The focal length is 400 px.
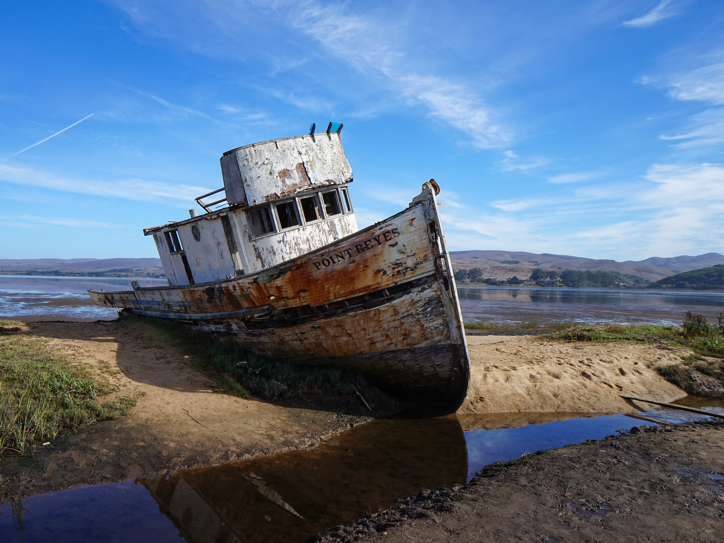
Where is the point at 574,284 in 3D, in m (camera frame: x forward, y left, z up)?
(53.86, -28.84, -1.77)

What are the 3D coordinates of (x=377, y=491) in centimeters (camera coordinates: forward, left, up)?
(423, -17, -234)

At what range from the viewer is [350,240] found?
20.4ft

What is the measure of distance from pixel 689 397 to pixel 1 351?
42.3 feet

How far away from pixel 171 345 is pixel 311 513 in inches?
243

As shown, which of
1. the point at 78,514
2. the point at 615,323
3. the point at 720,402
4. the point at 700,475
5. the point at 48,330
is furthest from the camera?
the point at 615,323

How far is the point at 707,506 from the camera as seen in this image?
3.67 meters

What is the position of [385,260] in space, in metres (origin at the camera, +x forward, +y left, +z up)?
(6.15, -0.37, 0.17)

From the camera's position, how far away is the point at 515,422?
6.55m

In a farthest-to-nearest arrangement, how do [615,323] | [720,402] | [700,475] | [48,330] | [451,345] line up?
[615,323]
[48,330]
[720,402]
[451,345]
[700,475]

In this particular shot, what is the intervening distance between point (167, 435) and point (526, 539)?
167 inches

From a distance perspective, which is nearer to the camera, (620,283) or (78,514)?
(78,514)

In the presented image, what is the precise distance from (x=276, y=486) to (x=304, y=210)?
17.8 feet

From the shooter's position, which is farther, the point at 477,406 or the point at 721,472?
the point at 477,406

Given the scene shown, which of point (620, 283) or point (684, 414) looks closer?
point (684, 414)

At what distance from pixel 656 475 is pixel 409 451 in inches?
109

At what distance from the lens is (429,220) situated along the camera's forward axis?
233 inches

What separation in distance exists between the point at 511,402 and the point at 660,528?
3914 mm

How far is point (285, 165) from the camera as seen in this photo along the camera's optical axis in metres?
7.96

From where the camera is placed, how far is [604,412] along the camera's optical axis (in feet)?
23.0

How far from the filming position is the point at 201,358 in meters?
7.95

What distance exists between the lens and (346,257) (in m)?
6.23

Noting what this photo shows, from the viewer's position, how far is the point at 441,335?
627 centimetres
